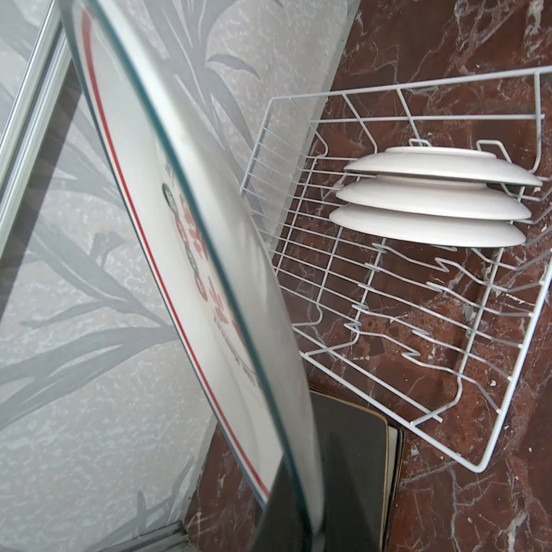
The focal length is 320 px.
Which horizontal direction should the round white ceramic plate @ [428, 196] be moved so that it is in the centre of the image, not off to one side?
Left.

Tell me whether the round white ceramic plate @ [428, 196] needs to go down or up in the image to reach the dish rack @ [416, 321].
Down.

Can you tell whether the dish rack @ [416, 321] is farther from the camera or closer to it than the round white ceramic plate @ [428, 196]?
Farther.

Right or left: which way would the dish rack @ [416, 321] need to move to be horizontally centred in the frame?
Left.

